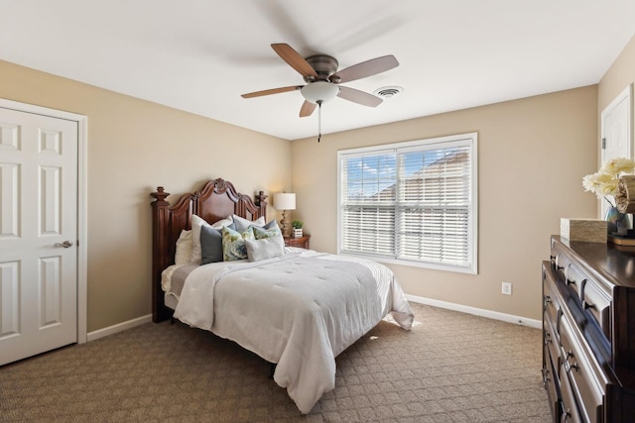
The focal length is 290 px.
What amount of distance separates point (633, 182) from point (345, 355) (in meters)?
2.24

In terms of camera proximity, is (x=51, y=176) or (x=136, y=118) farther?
(x=136, y=118)

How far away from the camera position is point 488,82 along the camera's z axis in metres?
2.73

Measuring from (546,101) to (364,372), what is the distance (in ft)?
10.7

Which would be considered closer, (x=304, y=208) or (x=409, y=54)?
(x=409, y=54)

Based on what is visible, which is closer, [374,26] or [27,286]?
[374,26]

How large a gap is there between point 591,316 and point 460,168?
104 inches

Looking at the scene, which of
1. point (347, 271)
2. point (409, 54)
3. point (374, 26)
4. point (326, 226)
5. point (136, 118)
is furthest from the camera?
point (326, 226)

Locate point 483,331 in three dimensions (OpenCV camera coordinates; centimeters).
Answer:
(175, 126, 300)

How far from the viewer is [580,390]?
3.47ft

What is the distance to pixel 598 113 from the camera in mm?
2727

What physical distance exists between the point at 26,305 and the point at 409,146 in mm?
4351

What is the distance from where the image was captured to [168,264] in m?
3.30

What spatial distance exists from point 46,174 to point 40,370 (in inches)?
64.4

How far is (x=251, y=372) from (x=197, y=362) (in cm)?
52

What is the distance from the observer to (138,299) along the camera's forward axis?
125 inches

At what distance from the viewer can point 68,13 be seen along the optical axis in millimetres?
1761

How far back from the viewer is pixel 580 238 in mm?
1560

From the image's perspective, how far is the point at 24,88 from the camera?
2.42 meters

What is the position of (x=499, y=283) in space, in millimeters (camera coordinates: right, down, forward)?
(2099, 835, 3287)

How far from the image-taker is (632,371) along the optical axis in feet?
2.66

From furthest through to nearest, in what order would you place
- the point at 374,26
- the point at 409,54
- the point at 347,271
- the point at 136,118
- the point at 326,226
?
the point at 326,226
the point at 136,118
the point at 347,271
the point at 409,54
the point at 374,26

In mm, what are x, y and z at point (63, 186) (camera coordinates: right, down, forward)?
(-2334, -227, 2615)
